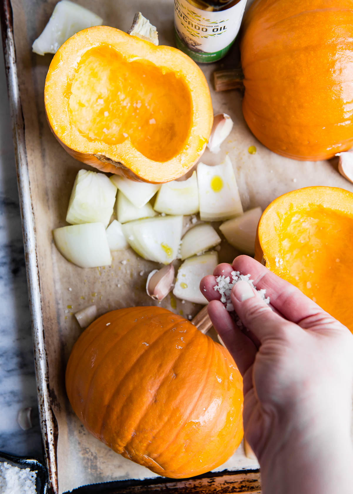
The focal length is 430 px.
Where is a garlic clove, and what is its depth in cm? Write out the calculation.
Pixel: (219, 131)
Edges: (211, 152), (226, 113)
Apparent span = √((226 − 211)² + (152 − 113)²) = 42 px
Physical span ≈ 3.7 cm
Depth = focal length × physical span / apparent span = 430 × 3.7 / 42 = 37.9 cm
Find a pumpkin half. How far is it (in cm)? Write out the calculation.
Pixel: (156, 391)
Edges: (82, 333), (235, 449)
Apparent span = √((235 − 82)² + (449 − 333)²) = 192 px
Physical span ≈ 14.0 cm
Depth = focal length × physical span / apparent span = 430 × 14.0 / 192 = 31.4 cm
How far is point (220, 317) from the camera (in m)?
0.293
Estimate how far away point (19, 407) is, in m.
0.386
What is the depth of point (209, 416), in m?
0.310
